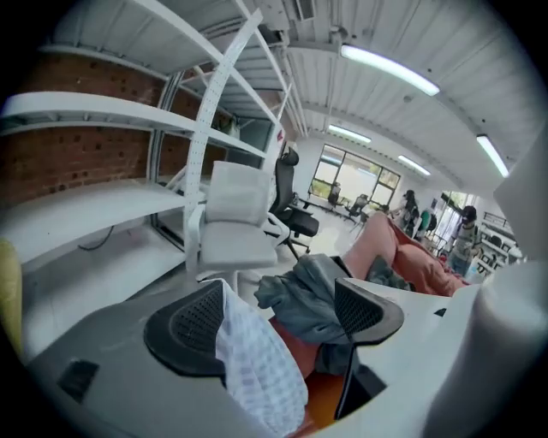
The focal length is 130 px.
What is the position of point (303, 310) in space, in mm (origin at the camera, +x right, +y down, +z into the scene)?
(51, 173, 213)

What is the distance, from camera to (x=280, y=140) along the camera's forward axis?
1.757m

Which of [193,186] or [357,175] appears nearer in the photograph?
[193,186]

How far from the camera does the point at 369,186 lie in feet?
15.165

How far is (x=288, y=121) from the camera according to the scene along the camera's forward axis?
3.452 m

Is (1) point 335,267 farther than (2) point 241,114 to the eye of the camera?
No

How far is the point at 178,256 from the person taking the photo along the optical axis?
2.541ft

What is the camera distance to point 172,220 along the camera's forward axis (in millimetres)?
1078

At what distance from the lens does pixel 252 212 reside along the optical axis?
1048 mm

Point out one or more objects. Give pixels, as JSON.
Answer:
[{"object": "cloth", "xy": [257, 359]}]

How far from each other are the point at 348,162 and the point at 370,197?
1.710 meters

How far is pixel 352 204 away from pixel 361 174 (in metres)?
1.307

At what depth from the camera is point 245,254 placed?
760mm

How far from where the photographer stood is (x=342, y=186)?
4947 mm

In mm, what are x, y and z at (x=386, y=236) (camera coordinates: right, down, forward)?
(326, 53, 314)

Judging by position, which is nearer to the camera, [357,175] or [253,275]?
[253,275]

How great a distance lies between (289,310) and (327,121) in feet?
15.289

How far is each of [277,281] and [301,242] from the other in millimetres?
1527
